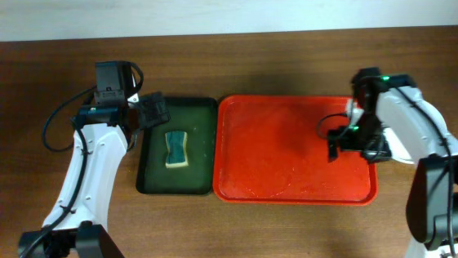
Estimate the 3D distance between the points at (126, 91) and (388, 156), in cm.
55.4
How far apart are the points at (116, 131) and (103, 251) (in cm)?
19.0
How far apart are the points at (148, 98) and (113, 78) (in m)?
0.134
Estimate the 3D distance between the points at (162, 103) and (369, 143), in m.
0.438
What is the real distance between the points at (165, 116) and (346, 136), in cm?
38.9
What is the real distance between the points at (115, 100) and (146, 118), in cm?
13.3
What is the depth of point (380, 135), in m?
0.754
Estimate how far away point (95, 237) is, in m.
0.419
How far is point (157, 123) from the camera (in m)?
0.761
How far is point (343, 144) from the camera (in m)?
0.796
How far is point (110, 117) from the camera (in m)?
0.562
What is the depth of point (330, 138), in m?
0.826
